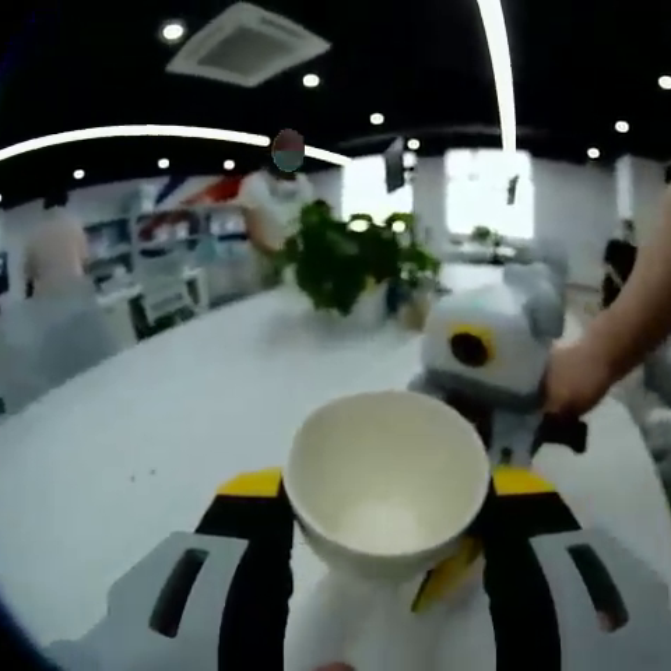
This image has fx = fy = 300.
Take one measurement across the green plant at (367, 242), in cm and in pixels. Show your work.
Real size ≈ 29.2 cm
Edges: (295, 271), (413, 225)
Apparent size = √((413 − 295)² + (271 − 225)²) = 127 px
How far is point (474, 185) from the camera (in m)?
4.478
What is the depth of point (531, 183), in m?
4.061
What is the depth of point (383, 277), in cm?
66.7
